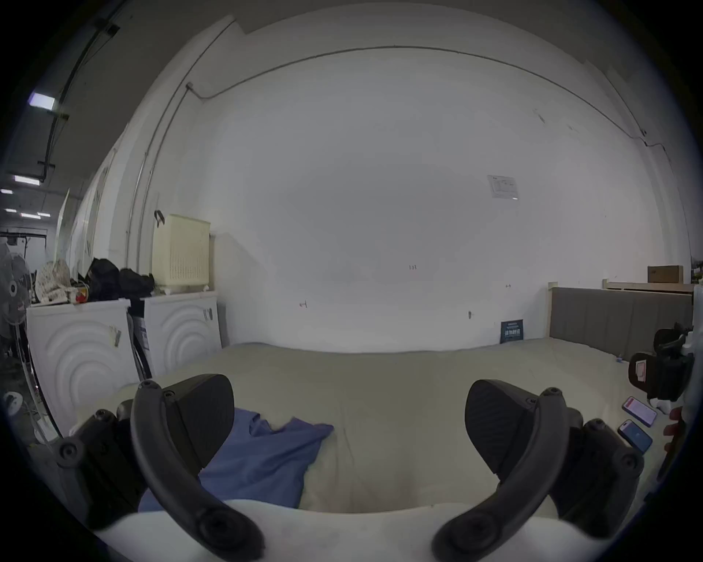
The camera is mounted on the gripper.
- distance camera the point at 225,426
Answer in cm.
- About 6.6 cm.
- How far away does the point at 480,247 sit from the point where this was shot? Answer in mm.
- About 1057 mm.
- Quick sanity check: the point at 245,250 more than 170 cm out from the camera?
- No.
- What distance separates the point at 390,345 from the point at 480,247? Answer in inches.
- About 30.8 in.
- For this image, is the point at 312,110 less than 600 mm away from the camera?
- No.
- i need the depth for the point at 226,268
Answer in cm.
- About 130.6 cm.
